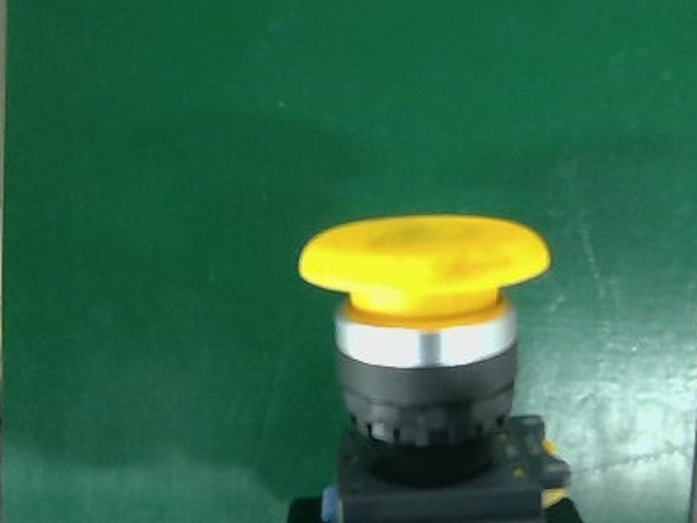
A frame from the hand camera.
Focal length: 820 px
Seen from the camera, the surface at <569, 305> lies at a depth of 17.7 cm.
The photo places the yellow cap at <424, 260> at a depth of 12.4 cm.
As the crow flies, the surface at <176, 233> to the yellow cap at <424, 260> is 6.8 cm.
A straight line from the surface at <520, 328> to the surface at <232, 178> would be 6.9 cm long.
Seen from the camera, the surface at <176, 233> lies at a depth of 17.3 cm.
